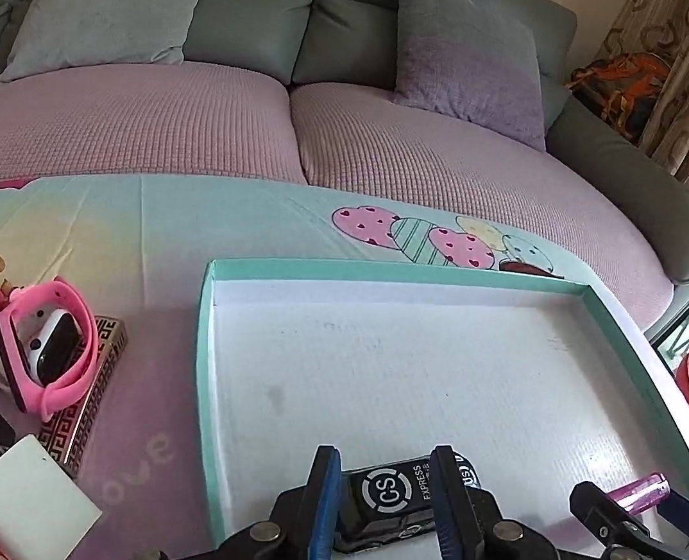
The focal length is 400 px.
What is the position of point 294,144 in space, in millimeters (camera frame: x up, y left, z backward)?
(182, 69, -505)

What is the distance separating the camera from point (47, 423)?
12.5 cm

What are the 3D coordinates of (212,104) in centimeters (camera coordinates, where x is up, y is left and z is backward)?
(24.8, 18.2, -48.6)

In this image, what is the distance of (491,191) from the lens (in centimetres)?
49.3

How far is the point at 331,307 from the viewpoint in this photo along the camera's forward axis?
0.743 feet

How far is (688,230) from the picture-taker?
634 millimetres

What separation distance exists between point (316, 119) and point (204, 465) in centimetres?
57.8

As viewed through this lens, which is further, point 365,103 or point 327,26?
point 327,26

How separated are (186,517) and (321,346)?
0.110 m

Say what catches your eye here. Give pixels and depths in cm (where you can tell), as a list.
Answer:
- white charger (34,503)
- pink watch (49,352): 13.7 cm
- tray wall (206,404): 13.8 cm
- toy car (406,503): 12.5 cm
- worktop (152,428): 15.1 cm

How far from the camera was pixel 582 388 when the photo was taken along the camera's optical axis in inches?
9.21

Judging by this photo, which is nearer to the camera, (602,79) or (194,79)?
(194,79)

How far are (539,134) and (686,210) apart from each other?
15.74 inches

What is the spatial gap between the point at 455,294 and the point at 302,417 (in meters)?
0.136

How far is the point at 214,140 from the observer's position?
15.90 inches

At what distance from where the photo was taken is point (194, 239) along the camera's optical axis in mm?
249

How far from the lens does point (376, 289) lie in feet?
0.765

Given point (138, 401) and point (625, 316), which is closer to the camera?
point (138, 401)
